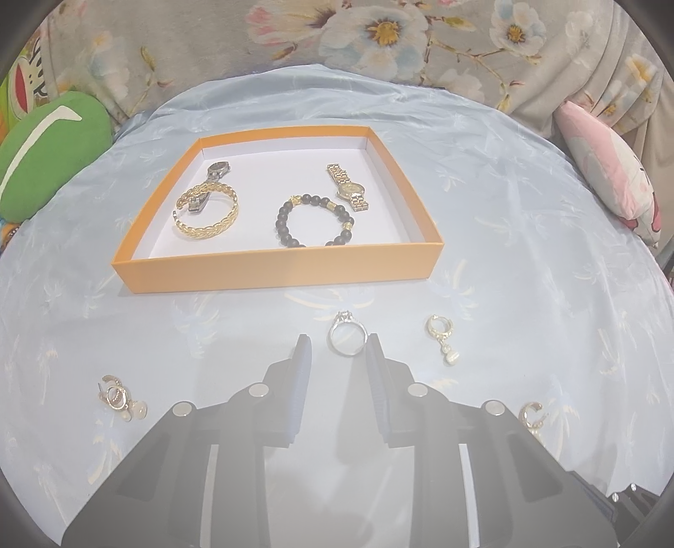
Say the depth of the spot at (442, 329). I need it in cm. 13.8 centimetres
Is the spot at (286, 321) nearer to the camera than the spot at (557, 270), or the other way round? the spot at (286, 321)
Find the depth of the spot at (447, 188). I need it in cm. 24.4 centimetres
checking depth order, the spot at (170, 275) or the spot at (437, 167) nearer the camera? the spot at (170, 275)
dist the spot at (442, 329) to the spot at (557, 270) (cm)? 15.3 centimetres
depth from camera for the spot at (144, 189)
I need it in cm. 23.0 centimetres
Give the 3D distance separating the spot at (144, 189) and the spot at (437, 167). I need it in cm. 34.8 centimetres
